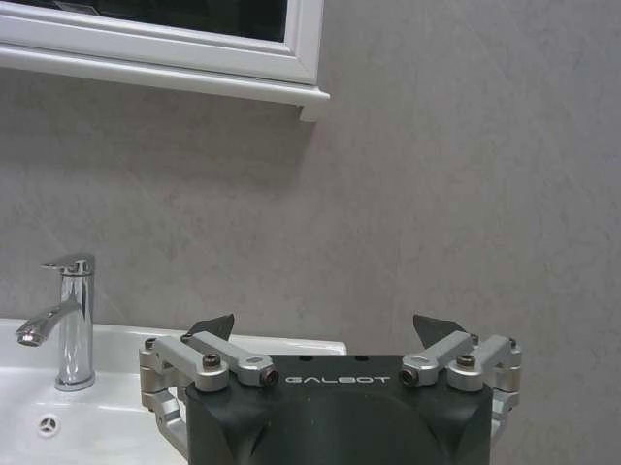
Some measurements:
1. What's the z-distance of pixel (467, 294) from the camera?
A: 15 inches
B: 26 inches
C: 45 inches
B
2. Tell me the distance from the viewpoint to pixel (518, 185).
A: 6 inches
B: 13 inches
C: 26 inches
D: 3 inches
C
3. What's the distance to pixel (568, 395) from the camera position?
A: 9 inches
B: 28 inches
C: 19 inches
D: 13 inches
B
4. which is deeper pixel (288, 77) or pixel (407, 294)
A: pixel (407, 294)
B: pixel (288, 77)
A
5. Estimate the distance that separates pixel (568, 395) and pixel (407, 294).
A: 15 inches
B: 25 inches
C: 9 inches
A
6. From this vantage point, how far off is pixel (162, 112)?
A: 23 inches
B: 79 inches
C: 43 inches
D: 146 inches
A
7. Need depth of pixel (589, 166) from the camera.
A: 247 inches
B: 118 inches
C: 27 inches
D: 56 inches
C
